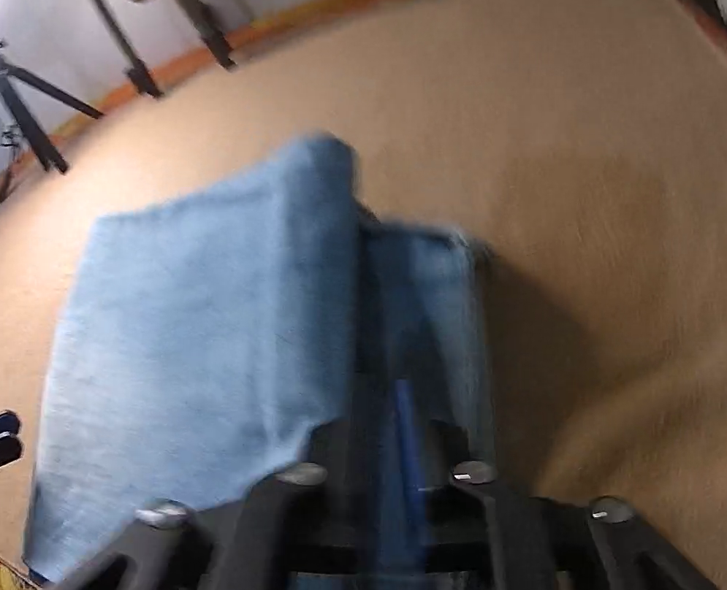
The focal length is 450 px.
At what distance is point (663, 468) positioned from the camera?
12.9 cm

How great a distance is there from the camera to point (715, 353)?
140 millimetres

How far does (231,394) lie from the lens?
6.43 inches

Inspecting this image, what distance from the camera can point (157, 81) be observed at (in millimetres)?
443

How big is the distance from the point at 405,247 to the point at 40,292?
0.37 metres

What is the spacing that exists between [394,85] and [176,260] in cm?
17.9

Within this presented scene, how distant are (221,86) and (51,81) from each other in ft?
1.15

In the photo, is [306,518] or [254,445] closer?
[306,518]

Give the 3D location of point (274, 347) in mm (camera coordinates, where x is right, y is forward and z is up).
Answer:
(-31, 155, -19)

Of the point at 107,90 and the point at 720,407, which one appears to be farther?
the point at 107,90

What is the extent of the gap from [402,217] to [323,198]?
0.06 metres

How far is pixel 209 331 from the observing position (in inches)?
7.11

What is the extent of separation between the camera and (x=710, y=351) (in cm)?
14.1

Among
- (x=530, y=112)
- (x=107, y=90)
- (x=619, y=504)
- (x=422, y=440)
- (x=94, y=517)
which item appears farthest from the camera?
(x=107, y=90)

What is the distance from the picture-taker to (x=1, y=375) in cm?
33.1

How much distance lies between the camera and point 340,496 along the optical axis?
7.7 cm

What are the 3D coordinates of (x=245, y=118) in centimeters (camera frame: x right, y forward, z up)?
(-9.2, 31.9, 13.5)

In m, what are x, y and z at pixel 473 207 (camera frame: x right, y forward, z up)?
(0.053, 0.210, 0.042)

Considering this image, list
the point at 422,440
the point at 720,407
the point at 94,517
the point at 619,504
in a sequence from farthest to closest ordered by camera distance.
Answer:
the point at 94,517
the point at 720,407
the point at 422,440
the point at 619,504

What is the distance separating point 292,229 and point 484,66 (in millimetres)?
182

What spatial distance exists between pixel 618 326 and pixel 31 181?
69.2cm

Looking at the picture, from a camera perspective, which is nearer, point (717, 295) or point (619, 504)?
point (619, 504)

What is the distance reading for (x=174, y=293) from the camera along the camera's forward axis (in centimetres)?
20.0
